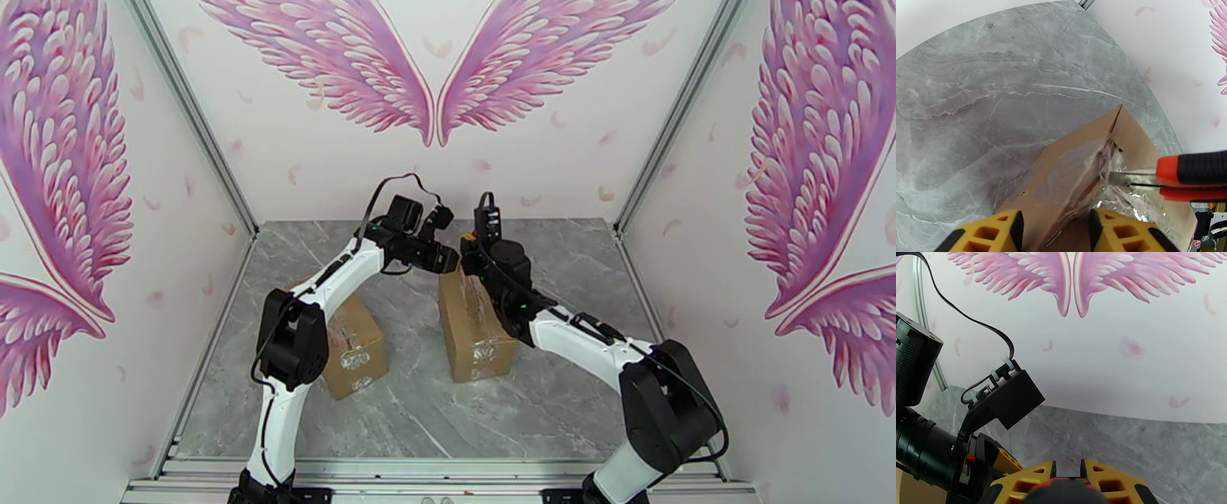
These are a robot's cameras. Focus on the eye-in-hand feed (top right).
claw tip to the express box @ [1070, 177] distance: 2.5cm
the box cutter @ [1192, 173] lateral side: Right
